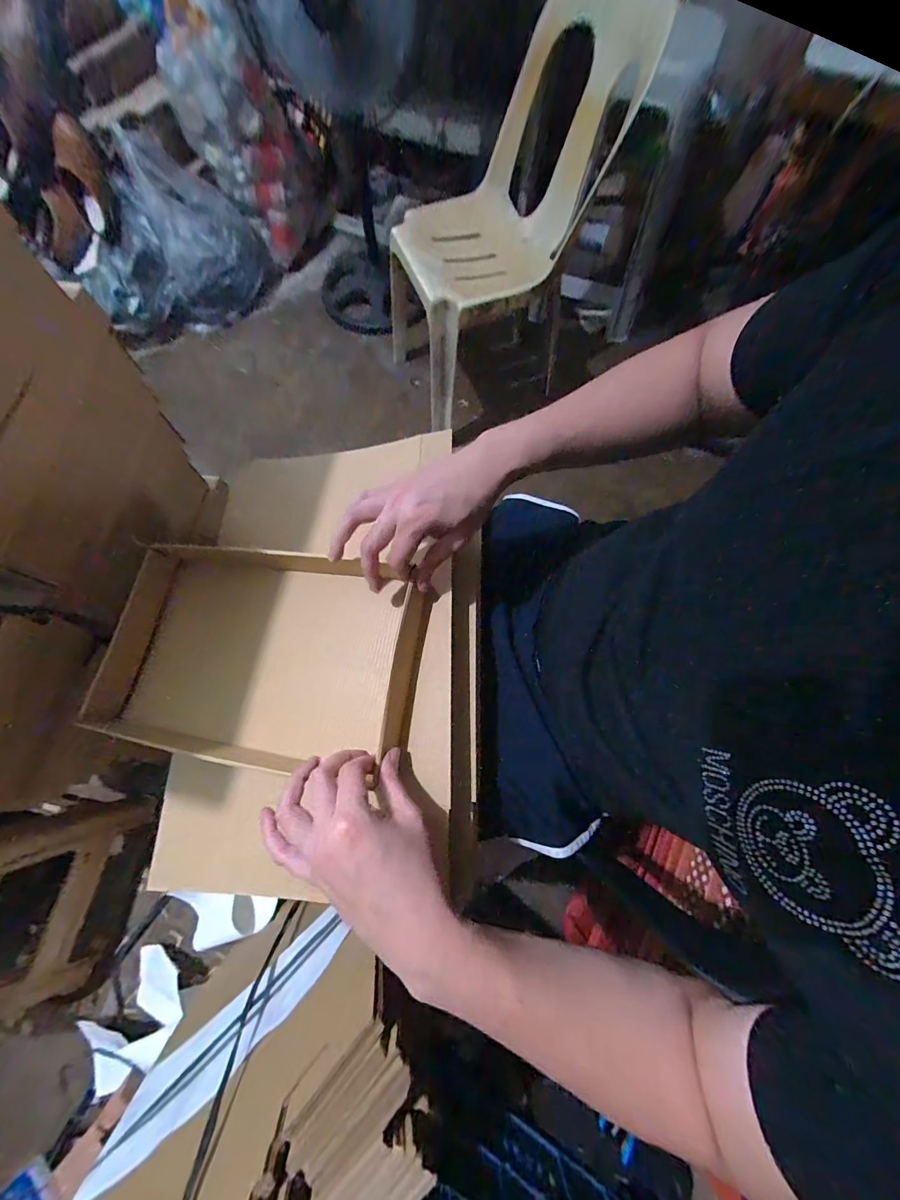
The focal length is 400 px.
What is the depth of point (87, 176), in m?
1.078
